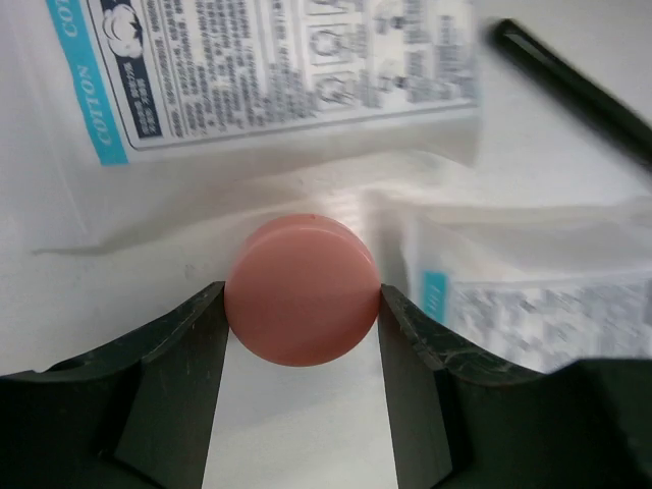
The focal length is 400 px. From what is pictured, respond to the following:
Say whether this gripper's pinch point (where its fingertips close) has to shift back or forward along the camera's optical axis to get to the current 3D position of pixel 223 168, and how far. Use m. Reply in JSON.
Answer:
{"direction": "back", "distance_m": 0.028}

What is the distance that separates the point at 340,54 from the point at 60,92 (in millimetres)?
80

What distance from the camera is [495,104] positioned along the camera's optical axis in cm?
17.2

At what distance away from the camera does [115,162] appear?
0.12 meters

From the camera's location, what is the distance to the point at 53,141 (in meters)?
0.12

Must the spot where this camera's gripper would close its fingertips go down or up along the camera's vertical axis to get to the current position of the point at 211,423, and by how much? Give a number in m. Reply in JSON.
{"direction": "down", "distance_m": 0.036}

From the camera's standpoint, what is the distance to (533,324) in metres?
0.16

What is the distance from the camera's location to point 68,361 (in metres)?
0.08

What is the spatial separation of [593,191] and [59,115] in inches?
8.97

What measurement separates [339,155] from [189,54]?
50 millimetres

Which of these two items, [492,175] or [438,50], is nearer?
[438,50]

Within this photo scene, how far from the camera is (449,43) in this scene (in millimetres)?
118

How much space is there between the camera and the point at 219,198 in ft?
0.51

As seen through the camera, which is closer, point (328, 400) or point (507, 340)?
point (507, 340)

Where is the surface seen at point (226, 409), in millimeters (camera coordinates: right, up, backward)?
(-42, -74, -183)

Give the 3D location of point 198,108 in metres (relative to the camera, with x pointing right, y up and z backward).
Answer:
(-0.033, 0.038, -0.109)

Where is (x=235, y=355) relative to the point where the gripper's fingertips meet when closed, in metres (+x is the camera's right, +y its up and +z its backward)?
(-0.031, -0.030, -0.027)

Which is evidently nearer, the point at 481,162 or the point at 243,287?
the point at 243,287

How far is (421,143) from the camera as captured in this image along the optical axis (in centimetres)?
12.9

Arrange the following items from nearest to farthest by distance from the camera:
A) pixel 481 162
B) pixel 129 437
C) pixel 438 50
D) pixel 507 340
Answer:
pixel 129 437, pixel 438 50, pixel 507 340, pixel 481 162

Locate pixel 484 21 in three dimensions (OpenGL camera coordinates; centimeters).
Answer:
(6.7, 9.1, -16.0)

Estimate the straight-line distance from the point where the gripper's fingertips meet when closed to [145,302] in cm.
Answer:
6.5

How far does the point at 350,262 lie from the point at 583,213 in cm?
13.7

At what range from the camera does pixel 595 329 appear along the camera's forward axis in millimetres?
169

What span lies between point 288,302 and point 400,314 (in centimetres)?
4.1

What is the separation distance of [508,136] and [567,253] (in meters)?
0.06

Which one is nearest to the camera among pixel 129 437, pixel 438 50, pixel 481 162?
pixel 129 437
